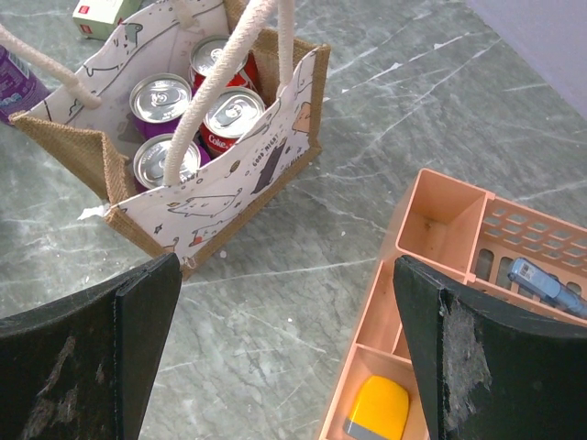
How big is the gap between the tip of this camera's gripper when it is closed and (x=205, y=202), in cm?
16.2

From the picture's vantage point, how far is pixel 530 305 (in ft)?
0.960

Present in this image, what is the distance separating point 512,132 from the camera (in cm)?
45.1

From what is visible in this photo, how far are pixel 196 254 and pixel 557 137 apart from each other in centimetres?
45.9

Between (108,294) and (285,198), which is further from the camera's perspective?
(285,198)

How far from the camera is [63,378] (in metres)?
0.072

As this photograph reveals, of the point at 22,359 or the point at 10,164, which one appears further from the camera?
the point at 10,164

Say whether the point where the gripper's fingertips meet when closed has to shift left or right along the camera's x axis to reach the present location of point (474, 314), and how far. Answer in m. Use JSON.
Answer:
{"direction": "right", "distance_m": 0.045}

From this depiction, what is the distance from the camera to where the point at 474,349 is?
8.6 cm

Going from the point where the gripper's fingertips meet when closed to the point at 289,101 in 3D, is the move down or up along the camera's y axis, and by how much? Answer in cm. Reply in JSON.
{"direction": "up", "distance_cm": 10.9}

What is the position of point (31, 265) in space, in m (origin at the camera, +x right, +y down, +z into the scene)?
(-0.282, 0.050, 0.374)

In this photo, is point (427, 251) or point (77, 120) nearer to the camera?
point (77, 120)

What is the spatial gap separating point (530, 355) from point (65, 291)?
415 millimetres

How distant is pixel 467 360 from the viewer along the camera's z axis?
89 mm

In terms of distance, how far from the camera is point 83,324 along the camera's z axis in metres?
0.079

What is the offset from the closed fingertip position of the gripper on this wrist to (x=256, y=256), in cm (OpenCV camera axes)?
(-4.4, 2.4, 23.5)

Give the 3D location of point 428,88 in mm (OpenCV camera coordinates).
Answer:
(169, -170, 472)

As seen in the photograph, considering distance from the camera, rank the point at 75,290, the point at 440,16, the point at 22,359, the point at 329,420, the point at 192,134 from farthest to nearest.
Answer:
the point at 440,16 → the point at 75,290 → the point at 329,420 → the point at 192,134 → the point at 22,359

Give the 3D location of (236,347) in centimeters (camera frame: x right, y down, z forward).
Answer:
(-6.3, 12.7, 35.1)

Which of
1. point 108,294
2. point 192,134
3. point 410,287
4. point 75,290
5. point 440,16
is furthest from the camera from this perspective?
point 440,16

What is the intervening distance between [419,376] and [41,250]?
1.340ft

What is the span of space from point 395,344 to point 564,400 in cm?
24.9

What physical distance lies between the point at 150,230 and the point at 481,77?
45.8cm

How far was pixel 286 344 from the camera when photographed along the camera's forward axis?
35.3 centimetres

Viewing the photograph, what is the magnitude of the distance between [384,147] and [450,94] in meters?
0.125

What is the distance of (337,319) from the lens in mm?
363

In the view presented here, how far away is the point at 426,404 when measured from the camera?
116mm
